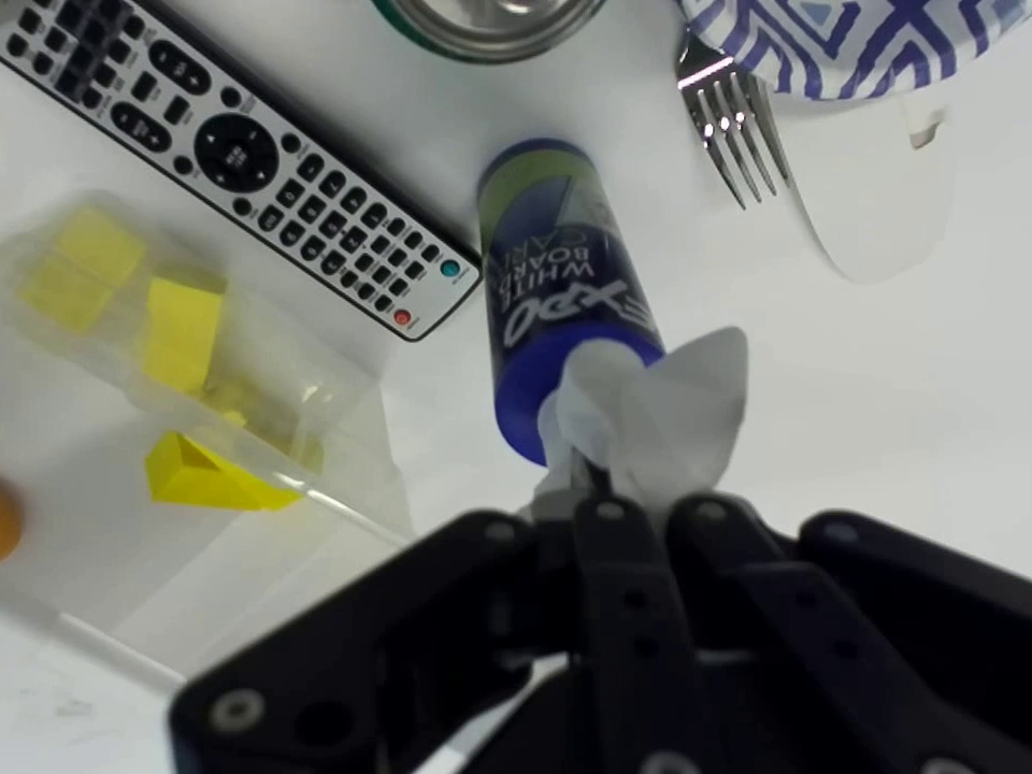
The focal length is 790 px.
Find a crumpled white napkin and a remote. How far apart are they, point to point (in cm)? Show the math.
Crumpled white napkin: at (683, 413), depth ~ 15.5 cm
Remote: at (237, 161), depth ~ 28.6 cm
Offset in the image plane ~ 15.3 cm
Depth offset = 28.6 - 15.5 = 13.1 cm
Distance = sqrt(offset in the image plane**2 + depth offset**2) = sqrt(15.3**2 + 13.1**2) = 20.1 cm
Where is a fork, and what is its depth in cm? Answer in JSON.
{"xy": [734, 129], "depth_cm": 29.8}
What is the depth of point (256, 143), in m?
0.284
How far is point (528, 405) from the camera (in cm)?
20.6
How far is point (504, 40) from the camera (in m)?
0.174
